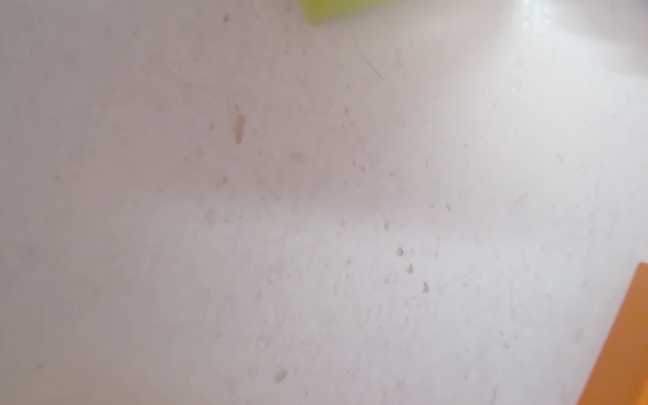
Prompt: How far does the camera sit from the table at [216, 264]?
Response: Around 11.3 cm

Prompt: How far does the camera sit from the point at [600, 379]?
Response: Around 9.5 cm

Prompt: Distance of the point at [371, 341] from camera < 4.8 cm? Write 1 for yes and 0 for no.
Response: 0

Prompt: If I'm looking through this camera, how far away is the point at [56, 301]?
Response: Around 11.9 cm

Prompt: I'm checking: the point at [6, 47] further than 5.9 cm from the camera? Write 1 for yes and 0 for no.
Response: 1

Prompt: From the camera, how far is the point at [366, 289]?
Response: Around 10.7 cm

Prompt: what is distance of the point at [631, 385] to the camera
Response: Around 8.5 cm

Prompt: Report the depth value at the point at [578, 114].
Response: Around 9.7 cm

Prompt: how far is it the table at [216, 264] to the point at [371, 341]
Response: Around 4.5 cm

